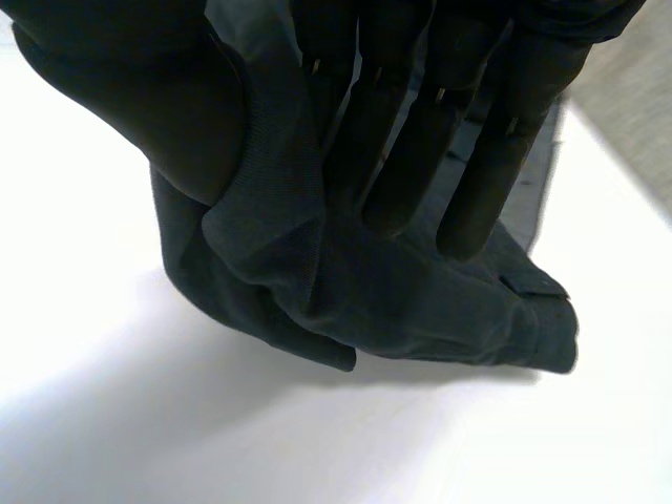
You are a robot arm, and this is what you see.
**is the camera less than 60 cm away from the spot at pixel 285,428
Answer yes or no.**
Yes

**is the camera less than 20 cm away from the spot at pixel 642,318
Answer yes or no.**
No

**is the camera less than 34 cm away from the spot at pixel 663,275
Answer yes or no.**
No

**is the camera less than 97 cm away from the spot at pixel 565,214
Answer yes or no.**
Yes

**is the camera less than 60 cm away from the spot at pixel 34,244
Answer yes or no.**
Yes

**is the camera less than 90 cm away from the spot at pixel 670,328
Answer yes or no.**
Yes

